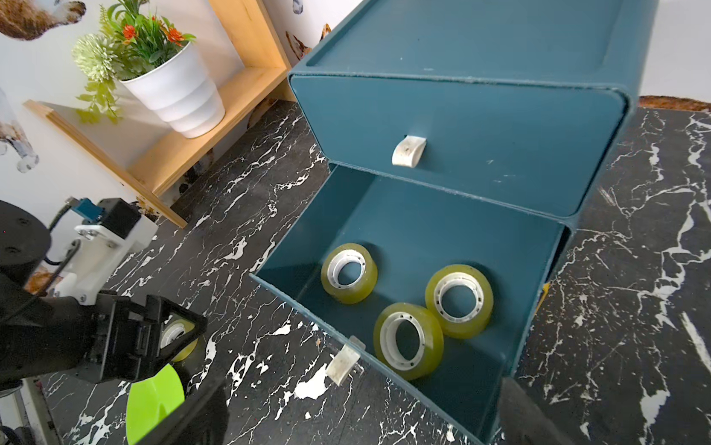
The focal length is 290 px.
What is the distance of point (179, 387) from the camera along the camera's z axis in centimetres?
33.5

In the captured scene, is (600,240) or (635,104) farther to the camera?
(600,240)

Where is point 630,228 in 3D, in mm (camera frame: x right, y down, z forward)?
(285, 6, 286)

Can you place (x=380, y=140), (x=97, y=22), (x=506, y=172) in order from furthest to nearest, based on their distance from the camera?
(x=97, y=22) → (x=380, y=140) → (x=506, y=172)

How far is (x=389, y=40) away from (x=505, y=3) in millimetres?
70

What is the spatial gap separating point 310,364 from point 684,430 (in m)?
0.309

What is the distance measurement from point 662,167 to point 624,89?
325 mm

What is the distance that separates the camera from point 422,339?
190mm

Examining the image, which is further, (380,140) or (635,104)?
(380,140)

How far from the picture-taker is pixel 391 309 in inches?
8.28

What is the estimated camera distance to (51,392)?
40.4 cm

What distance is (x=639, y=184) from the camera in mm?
309

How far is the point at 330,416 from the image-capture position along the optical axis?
27.5 centimetres

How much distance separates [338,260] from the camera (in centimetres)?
26.6

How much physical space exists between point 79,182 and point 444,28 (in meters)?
0.650

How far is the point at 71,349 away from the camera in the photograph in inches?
9.51

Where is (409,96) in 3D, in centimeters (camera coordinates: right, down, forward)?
(3.0, -6.4, 15.8)

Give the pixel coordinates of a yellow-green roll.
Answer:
(186, 349)
